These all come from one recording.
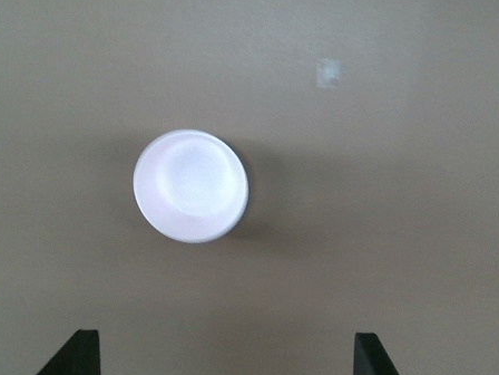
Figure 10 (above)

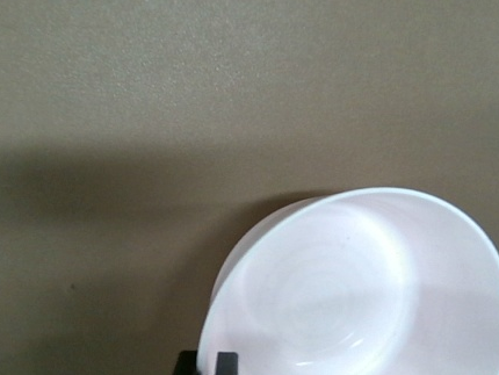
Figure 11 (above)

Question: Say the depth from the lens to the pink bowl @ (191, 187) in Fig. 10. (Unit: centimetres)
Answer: Approx. 50.4 centimeters.

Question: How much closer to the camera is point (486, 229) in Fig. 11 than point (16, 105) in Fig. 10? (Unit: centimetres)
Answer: 27.6 centimeters.

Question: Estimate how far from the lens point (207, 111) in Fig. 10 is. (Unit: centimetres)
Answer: Approx. 48.6 centimeters.

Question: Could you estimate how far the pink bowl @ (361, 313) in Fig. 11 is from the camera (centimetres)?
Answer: Approx. 20.2 centimeters.

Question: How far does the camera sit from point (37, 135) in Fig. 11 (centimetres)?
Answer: Approx. 16.4 centimeters.

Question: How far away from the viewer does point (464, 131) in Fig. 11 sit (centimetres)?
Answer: Approx. 20.3 centimeters.

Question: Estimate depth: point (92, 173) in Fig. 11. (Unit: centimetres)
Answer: Approx. 17.1 centimeters.

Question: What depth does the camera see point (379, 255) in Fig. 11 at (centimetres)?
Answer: Approx. 19.7 centimeters.

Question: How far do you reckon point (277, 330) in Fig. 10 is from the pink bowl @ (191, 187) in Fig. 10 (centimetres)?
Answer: Approx. 21.3 centimeters.

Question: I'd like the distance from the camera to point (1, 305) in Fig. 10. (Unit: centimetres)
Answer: Approx. 55.2 centimeters.

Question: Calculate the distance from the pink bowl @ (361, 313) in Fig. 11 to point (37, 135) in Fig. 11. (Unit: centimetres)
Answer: Approx. 15.4 centimeters.

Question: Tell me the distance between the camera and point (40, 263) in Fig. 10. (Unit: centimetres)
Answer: Approx. 53.6 centimeters.

